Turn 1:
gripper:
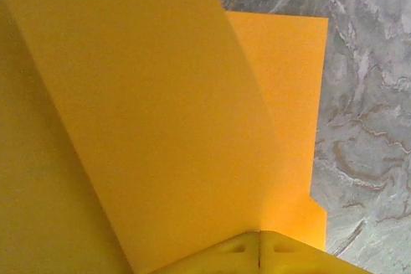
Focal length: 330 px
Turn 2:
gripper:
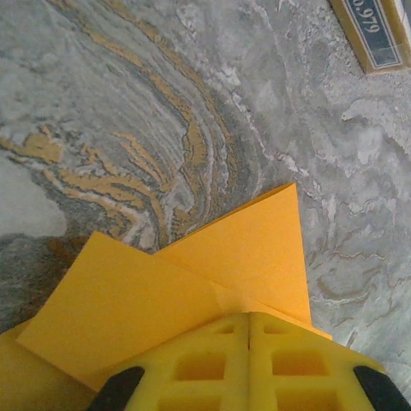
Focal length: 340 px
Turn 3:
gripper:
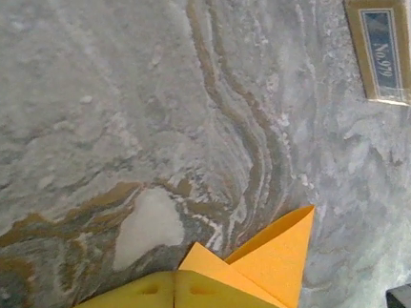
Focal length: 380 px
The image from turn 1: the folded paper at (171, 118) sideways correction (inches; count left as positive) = 0.7
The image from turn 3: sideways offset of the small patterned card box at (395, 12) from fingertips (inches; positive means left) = -2.8
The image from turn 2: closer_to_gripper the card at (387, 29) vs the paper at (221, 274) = paper
